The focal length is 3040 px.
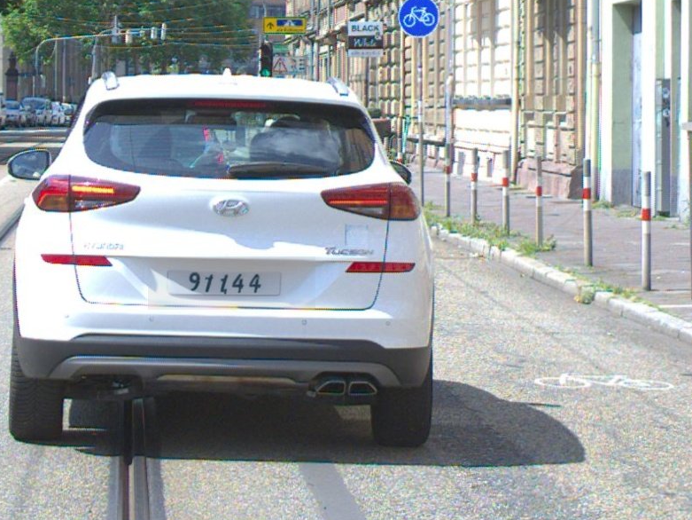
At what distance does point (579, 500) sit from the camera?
1192 centimetres

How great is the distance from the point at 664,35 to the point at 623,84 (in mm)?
1472

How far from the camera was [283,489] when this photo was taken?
11967 millimetres

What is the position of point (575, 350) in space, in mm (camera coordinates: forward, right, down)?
(19431, 1455, 574)

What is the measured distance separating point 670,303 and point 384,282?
36.2ft

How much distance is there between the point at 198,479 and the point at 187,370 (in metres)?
0.44

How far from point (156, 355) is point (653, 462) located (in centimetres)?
224

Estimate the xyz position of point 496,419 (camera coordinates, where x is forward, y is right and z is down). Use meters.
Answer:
(15.15, 0.74, 0.78)

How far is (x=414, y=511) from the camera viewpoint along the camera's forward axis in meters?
11.5

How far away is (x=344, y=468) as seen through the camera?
41.2ft

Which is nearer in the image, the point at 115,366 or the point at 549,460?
the point at 115,366

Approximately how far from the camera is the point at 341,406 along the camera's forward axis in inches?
510

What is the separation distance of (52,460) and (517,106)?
43.9 meters

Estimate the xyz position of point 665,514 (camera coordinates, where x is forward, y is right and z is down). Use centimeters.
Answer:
(1167, 121, 96)

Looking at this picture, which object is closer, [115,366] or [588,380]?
[115,366]

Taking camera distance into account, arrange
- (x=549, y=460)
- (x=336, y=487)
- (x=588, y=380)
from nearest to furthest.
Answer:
(x=336, y=487) < (x=549, y=460) < (x=588, y=380)

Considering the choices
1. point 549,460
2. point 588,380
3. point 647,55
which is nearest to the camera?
point 549,460

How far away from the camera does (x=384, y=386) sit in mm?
12861

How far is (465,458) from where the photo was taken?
13263 millimetres

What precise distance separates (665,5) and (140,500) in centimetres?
3095

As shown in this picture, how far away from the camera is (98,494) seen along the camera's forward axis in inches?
465

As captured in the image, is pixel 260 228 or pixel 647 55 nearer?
pixel 260 228

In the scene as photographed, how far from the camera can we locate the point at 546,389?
16.8 metres
